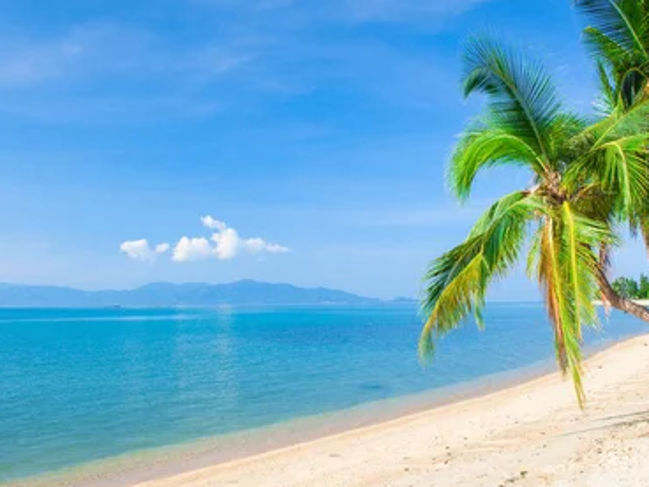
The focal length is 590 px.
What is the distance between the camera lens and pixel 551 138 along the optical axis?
23.9 ft

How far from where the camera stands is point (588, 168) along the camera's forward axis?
6.83 metres

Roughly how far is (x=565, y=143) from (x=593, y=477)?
13.0 feet

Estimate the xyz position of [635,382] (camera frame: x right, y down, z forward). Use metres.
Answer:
(8.21, 3.64, 15.30)

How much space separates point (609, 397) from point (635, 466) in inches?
290

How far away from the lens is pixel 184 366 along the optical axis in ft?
108

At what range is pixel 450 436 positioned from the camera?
38.7 ft

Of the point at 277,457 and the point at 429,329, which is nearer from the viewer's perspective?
the point at 429,329

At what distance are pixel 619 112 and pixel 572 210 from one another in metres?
1.39

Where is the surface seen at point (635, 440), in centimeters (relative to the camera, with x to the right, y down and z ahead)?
(428, 270, 800)

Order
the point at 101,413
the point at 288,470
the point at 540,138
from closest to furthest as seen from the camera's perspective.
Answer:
the point at 540,138 < the point at 288,470 < the point at 101,413

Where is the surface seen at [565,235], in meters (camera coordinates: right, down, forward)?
(2.70, -0.09, 6.50)

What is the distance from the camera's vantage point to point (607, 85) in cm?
951

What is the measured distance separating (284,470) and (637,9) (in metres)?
9.62

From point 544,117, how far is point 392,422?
33.9ft

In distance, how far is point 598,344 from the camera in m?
35.8

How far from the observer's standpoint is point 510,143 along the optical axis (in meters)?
7.37

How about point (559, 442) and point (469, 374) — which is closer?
point (559, 442)

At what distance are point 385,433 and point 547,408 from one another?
12.4 ft

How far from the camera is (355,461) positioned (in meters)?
10.8

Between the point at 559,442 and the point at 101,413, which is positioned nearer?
the point at 559,442

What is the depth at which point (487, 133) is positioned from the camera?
7471mm

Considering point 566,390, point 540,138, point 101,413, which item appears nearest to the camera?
point 540,138
